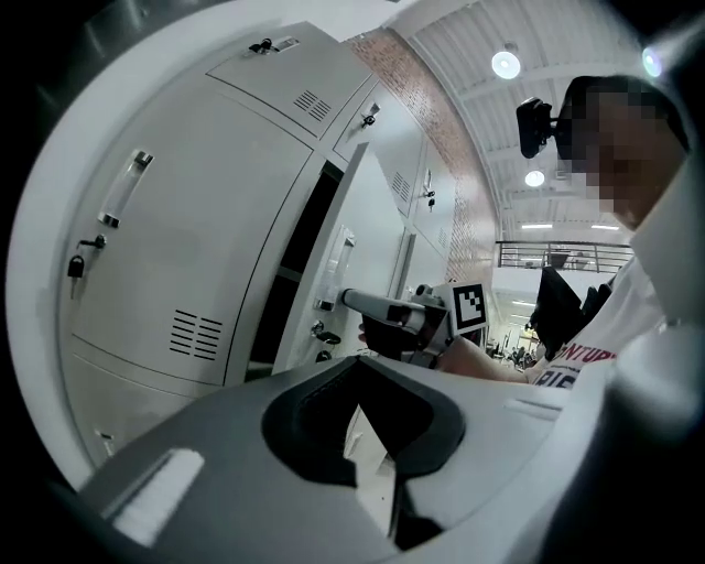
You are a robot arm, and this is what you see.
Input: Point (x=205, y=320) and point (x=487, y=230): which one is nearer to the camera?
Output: point (x=205, y=320)
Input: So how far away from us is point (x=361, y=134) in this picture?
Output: ~31.7 centimetres
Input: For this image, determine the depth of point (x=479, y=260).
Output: ~272.7 centimetres
